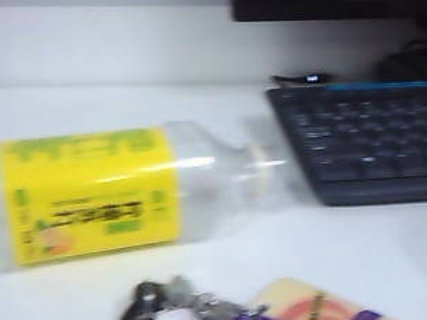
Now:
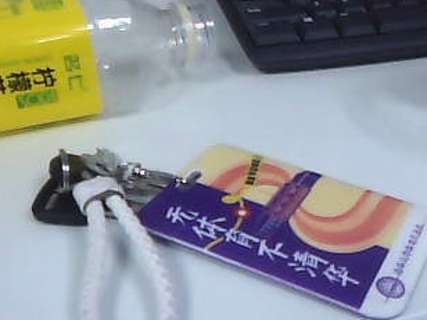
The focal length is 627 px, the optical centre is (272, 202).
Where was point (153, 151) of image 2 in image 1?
[223, 280]
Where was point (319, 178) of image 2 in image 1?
[379, 318]
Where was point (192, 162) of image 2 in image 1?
[259, 294]
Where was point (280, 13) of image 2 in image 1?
[343, 151]
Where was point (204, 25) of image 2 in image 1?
[275, 163]
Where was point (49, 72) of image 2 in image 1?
[136, 205]
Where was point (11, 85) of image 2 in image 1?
[102, 215]
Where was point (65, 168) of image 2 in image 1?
[148, 298]
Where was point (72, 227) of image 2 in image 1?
out of view
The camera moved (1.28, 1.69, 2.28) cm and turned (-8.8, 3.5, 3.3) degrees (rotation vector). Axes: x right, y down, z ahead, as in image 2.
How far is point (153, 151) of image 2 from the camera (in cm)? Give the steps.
Match in image 1: (223, 280)
Lens distortion: small
Corrected for the turn = (223, 280) rotated by (8.8, -3.5, -3.3) degrees = (187, 187)
Parallax in y = 187 - 151 = 36 px
Pixels from centre = 187 - 202 = -15 px
Depth = (focal length × move down - pixels from centre × move ahead) / parallax = (627 × 1.69 - (-15) × 2.28) / 36 = (1059.63 - (-34.2)) / 36 = 1093.83 / 36 = 30.4 cm
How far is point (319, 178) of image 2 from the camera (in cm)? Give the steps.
Match in image 1: (379, 318)
Lens distortion: small
Corrected for the turn = (379, 318) rotated by (8.8, -3.5, -3.3) degrees = (342, 215)
Parallax in y = 215 - 178 = 37 px
Pixels from centre = 215 - 202 = 13 px
Depth = (focal length × move down - pixels from centre × move ahead) / parallax = (627 × 1.69 - 13 × 2.28) / 37 = (1059.63 - 29.64) / 37 = 1029.99 / 37 = 27.8 cm
